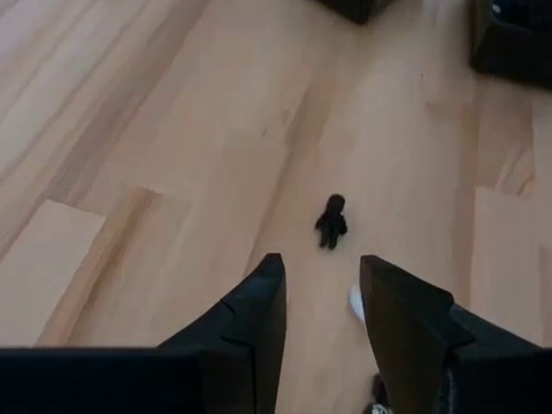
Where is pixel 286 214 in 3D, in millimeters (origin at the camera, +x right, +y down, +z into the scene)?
(8, 5, 247)

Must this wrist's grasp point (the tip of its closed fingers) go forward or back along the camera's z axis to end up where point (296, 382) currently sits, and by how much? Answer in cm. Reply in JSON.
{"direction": "forward", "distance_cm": 9.1}

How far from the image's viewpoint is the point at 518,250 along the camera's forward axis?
0.795ft

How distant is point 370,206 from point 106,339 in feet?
0.59

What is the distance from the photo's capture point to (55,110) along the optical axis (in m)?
0.28

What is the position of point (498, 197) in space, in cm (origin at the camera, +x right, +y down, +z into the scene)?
(16.2, -0.7, 26.1)

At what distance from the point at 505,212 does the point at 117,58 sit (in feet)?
1.04

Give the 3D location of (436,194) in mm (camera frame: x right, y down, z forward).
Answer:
(114, -9, 259)

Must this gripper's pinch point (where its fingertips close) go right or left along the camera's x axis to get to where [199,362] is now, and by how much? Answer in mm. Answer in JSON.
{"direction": "left", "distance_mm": 24}

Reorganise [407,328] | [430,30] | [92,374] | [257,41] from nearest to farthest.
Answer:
[92,374] → [407,328] → [257,41] → [430,30]

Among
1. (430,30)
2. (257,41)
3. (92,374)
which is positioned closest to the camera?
(92,374)

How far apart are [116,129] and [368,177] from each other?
0.18 m

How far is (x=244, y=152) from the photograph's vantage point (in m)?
0.27

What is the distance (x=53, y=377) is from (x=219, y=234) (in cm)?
20.3

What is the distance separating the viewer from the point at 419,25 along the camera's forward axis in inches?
13.59

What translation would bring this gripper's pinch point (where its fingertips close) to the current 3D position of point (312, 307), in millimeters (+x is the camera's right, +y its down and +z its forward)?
(5, 39, 110)

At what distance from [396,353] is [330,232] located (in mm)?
158

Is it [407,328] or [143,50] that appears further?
[143,50]

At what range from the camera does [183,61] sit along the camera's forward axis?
1.002 feet

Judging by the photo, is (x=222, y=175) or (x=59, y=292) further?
(x=222, y=175)

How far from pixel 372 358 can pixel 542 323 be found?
112 mm

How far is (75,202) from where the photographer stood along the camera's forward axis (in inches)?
9.56

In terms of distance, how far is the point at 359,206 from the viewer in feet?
0.83

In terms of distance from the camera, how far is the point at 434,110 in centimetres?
29.6

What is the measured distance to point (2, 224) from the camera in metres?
0.23

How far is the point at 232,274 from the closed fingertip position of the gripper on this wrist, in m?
0.13

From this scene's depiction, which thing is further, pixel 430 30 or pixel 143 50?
pixel 430 30
